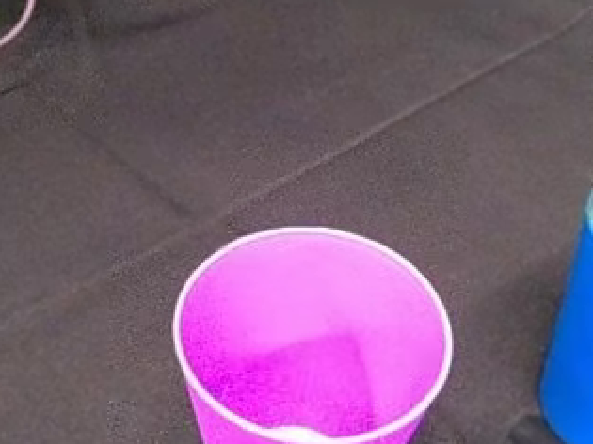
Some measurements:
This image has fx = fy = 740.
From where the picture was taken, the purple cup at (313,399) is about 9 in away.
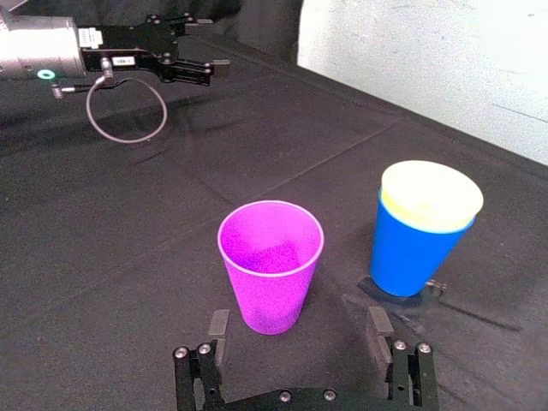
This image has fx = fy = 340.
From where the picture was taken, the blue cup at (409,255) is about 9 in away.
